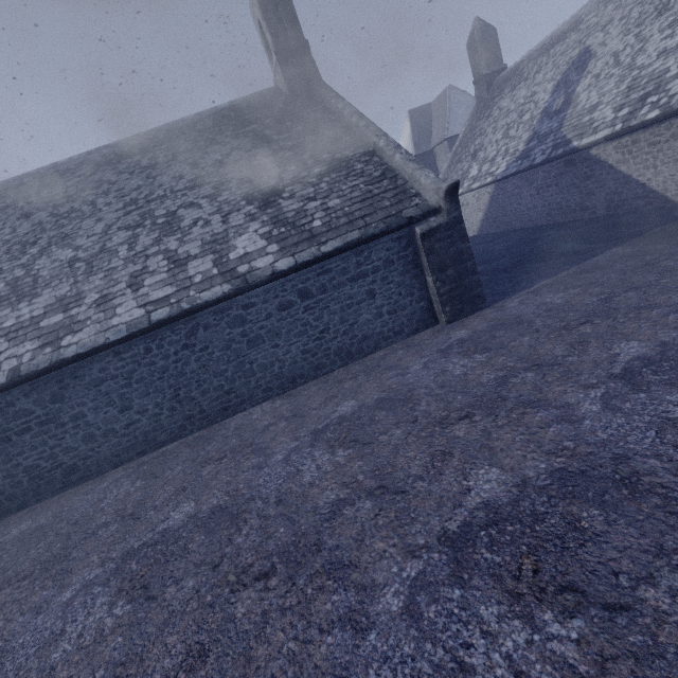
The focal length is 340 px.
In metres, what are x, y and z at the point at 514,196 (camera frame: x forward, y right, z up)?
(17.97, 9.29, 7.55)

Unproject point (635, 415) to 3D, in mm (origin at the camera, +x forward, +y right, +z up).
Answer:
(3902, 3408, -884)

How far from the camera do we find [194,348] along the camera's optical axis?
808cm

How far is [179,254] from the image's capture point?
8.69m

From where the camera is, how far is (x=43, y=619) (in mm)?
4430

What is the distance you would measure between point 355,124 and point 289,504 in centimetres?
1079

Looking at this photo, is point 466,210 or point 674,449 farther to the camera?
point 466,210

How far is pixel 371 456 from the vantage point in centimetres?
503

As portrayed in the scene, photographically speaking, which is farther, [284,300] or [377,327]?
[377,327]

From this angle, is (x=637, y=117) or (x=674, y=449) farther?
(x=637, y=117)

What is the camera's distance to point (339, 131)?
10.7 m

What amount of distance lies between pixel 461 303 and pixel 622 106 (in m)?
10.9

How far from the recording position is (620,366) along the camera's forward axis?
4805 millimetres

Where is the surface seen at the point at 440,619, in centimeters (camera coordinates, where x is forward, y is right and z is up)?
(275, 82, -227)

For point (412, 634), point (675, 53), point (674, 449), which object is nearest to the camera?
point (412, 634)

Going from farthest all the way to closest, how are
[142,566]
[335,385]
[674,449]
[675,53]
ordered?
1. [675,53]
2. [335,385]
3. [142,566]
4. [674,449]

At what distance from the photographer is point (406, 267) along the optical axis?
8.71m

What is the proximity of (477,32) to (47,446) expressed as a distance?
1267 inches

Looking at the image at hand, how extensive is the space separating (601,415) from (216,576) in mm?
4981

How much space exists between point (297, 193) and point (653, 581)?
380 inches

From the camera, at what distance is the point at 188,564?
438cm

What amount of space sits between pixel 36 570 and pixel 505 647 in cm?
704

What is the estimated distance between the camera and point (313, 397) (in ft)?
25.6
